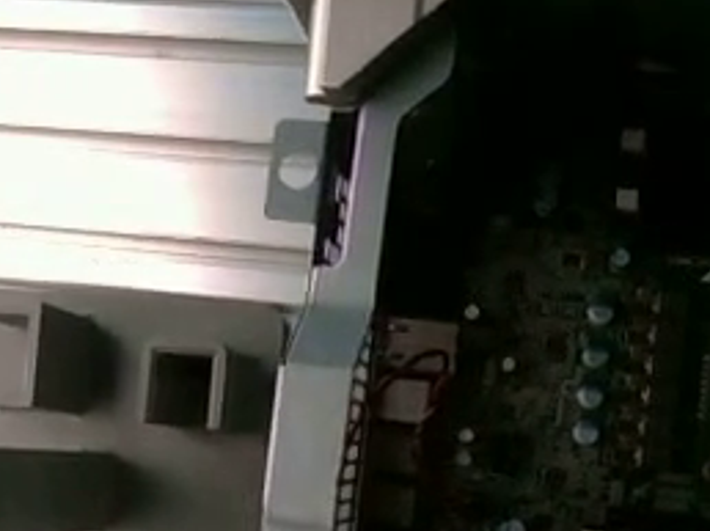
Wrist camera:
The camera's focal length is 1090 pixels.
pixel (59, 9) distance to camera - 45.1 centimetres
pixel (125, 309) distance to camera - 41.5 centimetres
pixel (31, 6) distance to camera - 45.4 centimetres
pixel (276, 282) distance to camera - 41.0 centimetres
pixel (562, 477) distance to camera - 36.4 centimetres
